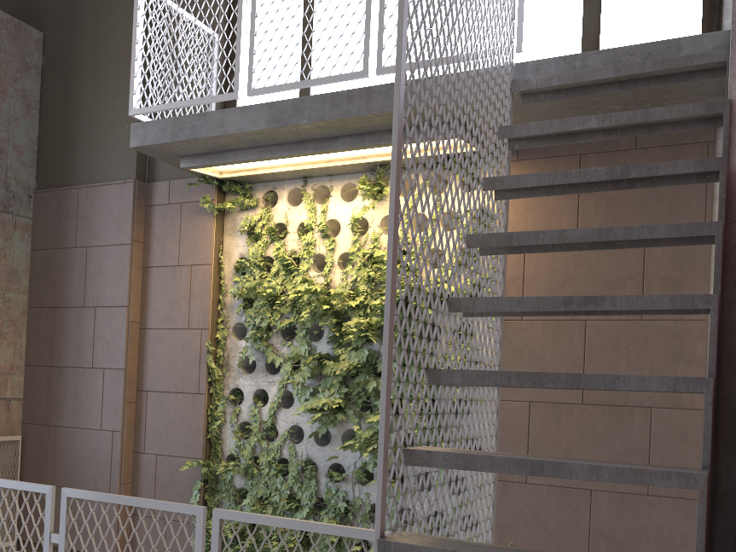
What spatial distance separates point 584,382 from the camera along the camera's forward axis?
2542 millimetres

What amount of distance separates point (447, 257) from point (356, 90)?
128 cm

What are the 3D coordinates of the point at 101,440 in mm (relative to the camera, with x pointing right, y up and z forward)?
(-2159, -1328, 5943)

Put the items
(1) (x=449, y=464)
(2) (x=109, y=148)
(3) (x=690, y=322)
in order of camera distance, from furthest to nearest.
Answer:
(2) (x=109, y=148)
(3) (x=690, y=322)
(1) (x=449, y=464)

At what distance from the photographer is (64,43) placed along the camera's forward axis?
22.2 ft

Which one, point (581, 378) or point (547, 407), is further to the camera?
point (547, 407)

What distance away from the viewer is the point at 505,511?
448cm

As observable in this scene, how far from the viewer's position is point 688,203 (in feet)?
14.2

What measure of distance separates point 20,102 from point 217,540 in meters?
5.04

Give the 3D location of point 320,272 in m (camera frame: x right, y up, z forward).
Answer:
(-0.36, 0.02, 5.70)

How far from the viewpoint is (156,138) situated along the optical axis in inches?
201

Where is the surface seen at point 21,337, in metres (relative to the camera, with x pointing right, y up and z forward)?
(-2.99, -0.53, 6.46)

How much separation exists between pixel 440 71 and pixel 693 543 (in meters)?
3.45

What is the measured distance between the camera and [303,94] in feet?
19.2

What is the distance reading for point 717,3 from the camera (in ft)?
15.2

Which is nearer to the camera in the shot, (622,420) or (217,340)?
(622,420)

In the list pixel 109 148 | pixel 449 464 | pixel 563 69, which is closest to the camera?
pixel 449 464

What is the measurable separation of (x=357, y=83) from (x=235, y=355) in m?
2.22

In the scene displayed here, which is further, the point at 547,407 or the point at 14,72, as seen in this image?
the point at 14,72

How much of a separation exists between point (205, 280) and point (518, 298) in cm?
350

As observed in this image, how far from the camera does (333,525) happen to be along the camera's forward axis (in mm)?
2757

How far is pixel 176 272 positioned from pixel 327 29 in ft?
7.11

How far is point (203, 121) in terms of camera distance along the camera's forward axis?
4.95 metres
